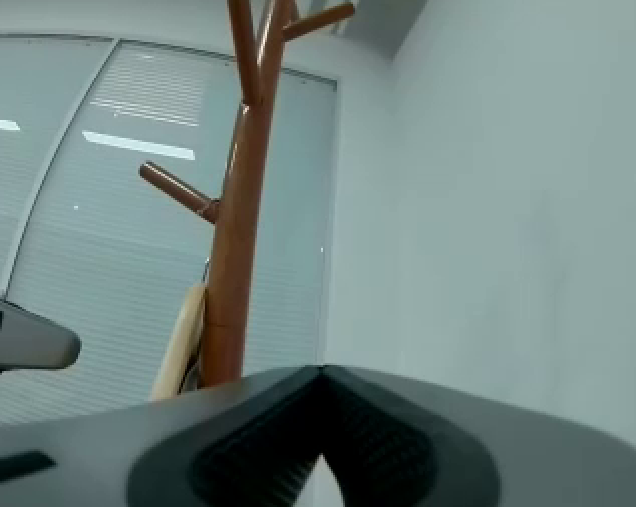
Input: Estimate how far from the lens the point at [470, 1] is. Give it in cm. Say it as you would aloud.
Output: Seventy-three centimetres
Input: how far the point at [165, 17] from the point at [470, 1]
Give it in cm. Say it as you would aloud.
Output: One hundred twenty-eight centimetres
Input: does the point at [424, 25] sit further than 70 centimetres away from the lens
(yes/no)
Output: Yes
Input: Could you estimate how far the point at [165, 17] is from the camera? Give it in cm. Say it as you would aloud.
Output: One hundred five centimetres
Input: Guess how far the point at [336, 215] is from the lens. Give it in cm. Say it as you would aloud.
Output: One hundred three centimetres
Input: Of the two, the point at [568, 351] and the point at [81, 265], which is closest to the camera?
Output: The point at [568, 351]
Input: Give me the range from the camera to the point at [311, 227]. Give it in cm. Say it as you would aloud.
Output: One hundred one centimetres
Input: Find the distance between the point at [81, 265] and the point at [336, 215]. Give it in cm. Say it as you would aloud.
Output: Eighty-four centimetres
